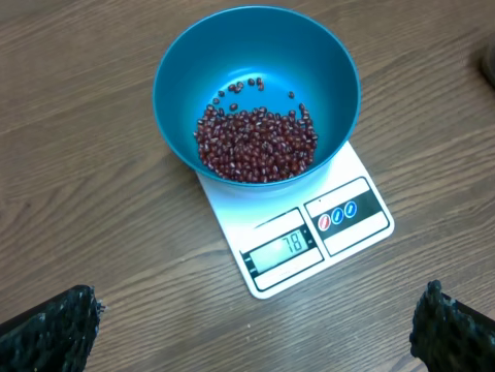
Tell me whether the white scale at pixel (306, 237) sits left of the fingers. Format: JSON
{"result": false}

From fingertips to the bright-blue bowl at pixel (257, 95), what's the distance (inches)? Format: JSON
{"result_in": 10.9}

From where this photo was taken, how far away is the white scale at pixel (306, 237) (inches)? Format: JSON
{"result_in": 12.4}

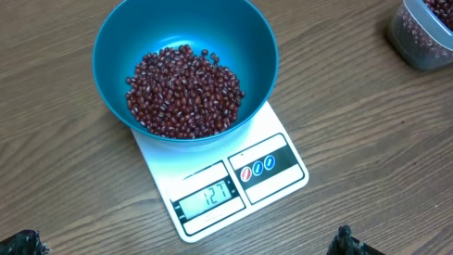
Tell me whether the scale at pixel (262, 197) sits left of the fingers. Format: JSON
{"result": false}

From fingertips to the bowl at pixel (115, 58), what's the distance (inches)? Format: JSON
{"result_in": 9.9}

From where this photo was taken, how far away is the scale at pixel (262, 197) (inches)? Format: JSON
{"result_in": 12.5}

